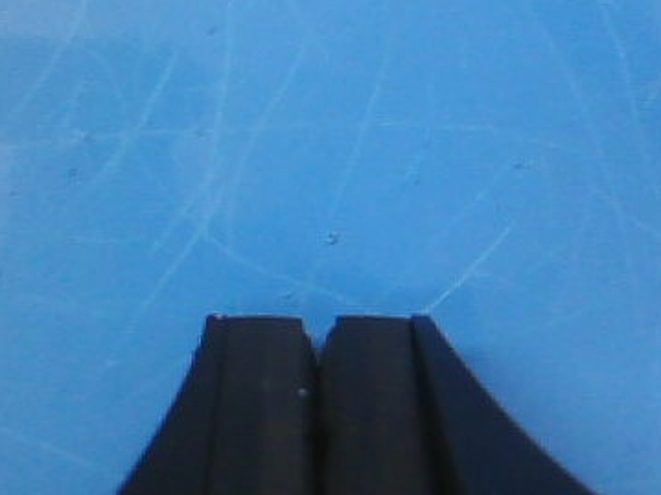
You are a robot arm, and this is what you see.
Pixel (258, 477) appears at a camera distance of 85 mm.
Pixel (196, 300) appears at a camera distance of 129 mm.
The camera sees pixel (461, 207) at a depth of 132 mm.
